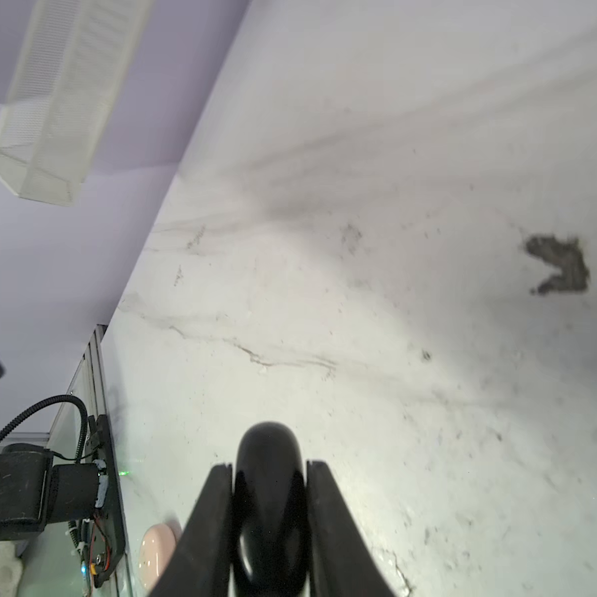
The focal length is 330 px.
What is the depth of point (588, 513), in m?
0.13
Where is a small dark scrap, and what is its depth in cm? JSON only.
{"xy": [562, 253], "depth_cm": 15.5}
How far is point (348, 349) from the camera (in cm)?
22.9
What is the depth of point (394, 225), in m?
0.23
